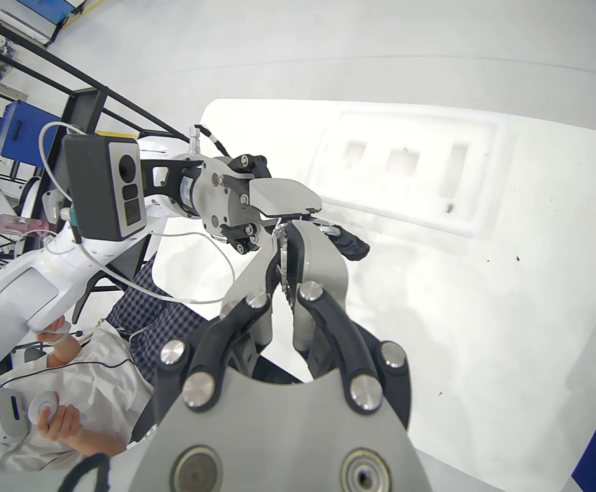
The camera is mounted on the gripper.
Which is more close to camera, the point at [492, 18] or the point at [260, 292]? Measured from the camera, the closer of the point at [492, 18] and the point at [260, 292] is the point at [260, 292].
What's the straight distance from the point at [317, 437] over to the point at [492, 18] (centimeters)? As the crow flies, the point at [317, 437] to the point at [492, 18] is 166.0cm.
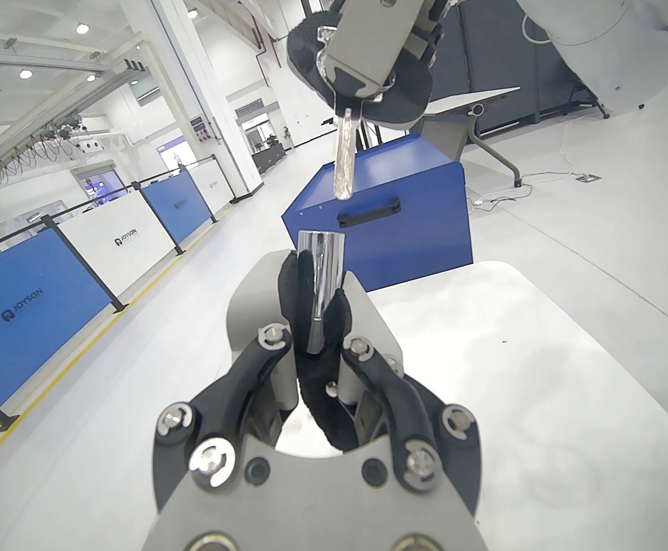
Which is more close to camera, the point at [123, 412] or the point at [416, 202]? Measured from the camera, the closer of the point at [123, 412] and the point at [416, 202] is the point at [416, 202].
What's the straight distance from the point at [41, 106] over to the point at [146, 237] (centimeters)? As the crow flies, the point at [41, 106] to the point at [146, 237] is 362.7cm.
